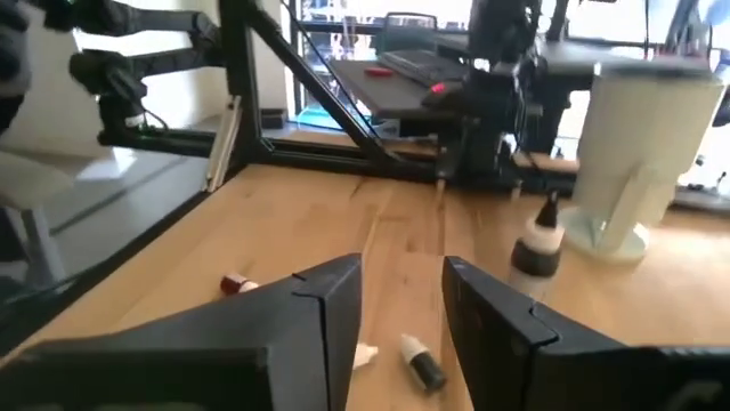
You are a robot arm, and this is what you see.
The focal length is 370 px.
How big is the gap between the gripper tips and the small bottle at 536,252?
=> Something like 8.0 in.
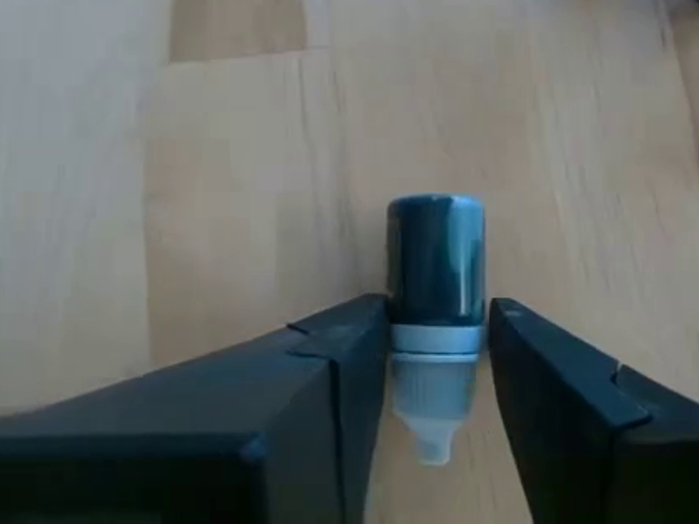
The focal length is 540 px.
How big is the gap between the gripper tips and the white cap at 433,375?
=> Something like 0.8 in.
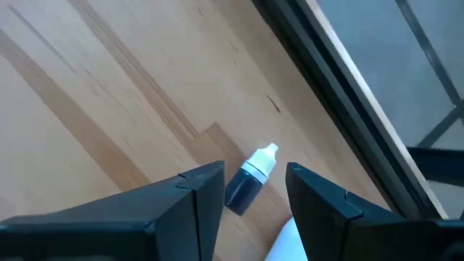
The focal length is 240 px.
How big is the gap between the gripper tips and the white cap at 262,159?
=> Something like 1.4 in.
